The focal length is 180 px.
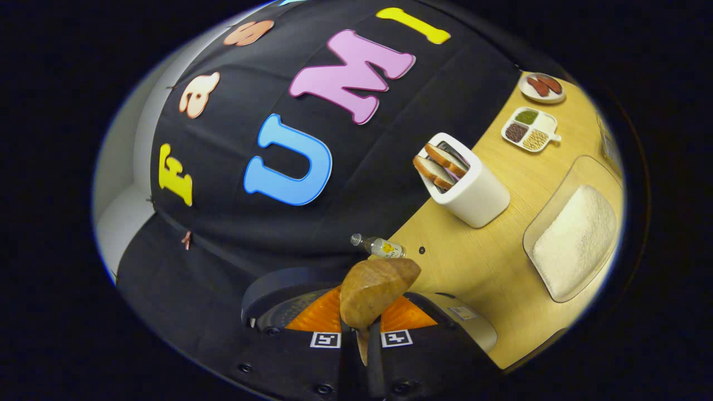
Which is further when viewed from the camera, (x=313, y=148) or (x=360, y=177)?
(x=360, y=177)

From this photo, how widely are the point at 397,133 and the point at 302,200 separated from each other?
0.413m

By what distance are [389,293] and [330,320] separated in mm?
38

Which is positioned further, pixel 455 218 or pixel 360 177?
pixel 360 177

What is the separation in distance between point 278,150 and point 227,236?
52.6cm

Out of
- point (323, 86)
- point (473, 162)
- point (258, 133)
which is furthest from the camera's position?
point (258, 133)

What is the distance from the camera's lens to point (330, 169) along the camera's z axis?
565 mm

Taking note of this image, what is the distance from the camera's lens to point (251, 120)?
454 mm

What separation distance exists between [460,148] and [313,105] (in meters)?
0.433

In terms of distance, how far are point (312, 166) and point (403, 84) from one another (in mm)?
429

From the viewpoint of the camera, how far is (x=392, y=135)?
1.704 ft

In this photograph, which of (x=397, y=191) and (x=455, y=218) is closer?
(x=455, y=218)

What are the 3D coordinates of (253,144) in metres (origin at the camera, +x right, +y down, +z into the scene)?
(-0.353, -0.235, 0.502)

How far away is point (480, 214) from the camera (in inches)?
12.29

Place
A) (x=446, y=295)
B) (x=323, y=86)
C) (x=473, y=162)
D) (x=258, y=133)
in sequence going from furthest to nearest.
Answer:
(x=258, y=133) > (x=323, y=86) > (x=446, y=295) > (x=473, y=162)

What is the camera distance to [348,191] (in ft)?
2.001

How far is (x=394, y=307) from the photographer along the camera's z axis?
0.093 m

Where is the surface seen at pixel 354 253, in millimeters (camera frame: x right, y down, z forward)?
(-12, 236, 754)

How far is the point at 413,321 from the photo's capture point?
74 millimetres

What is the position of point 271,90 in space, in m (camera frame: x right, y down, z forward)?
(-0.275, -0.418, 0.409)

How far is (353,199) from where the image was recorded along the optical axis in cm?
62.6

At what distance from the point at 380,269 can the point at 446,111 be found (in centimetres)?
62.7

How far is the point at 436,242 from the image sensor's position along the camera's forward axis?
47.1 centimetres
